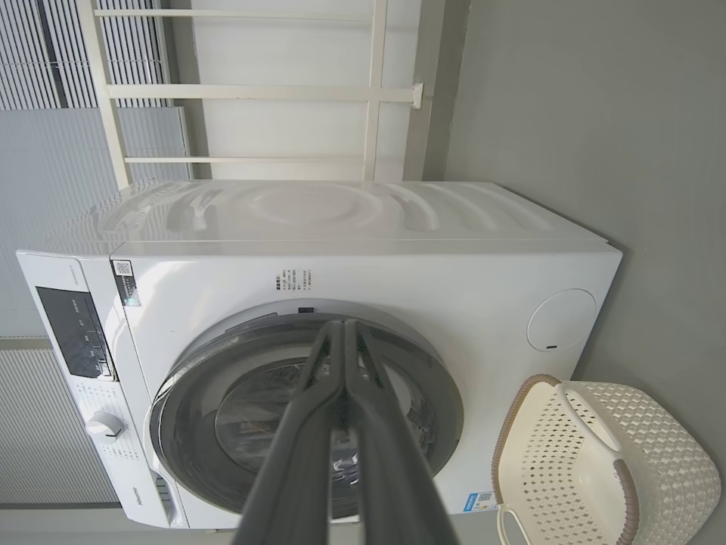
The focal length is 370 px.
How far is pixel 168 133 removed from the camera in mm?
1070

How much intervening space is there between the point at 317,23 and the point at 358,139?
338mm

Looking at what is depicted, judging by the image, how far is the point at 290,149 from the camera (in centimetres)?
115.5

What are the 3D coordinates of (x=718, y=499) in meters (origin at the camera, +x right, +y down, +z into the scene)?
(0.380, 0.243, 0.407)

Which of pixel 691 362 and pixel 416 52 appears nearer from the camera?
pixel 691 362

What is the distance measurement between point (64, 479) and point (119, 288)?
1966mm

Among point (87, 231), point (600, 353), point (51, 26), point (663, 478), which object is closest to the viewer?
point (663, 478)

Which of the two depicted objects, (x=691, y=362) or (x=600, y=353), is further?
(x=600, y=353)

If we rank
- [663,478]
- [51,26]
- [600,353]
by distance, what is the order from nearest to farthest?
[663,478]
[600,353]
[51,26]

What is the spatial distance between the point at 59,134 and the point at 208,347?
1.117 m

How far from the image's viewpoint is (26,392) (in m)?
1.413

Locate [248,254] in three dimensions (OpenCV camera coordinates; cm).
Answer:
(-13.3, -2.1, 42.1)

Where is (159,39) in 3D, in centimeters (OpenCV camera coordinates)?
(-56.5, -64.9, 97.1)

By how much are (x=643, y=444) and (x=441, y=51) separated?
1.011 meters

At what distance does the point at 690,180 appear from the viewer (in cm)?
43.6

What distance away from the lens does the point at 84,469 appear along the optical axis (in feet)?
5.358

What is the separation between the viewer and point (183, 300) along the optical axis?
427 millimetres

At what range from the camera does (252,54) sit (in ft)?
3.365

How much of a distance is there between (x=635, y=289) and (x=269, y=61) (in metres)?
1.033

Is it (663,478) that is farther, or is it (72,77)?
(72,77)

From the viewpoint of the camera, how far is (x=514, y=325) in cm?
50.4

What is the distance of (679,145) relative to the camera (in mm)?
446

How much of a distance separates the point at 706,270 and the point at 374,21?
0.968 meters
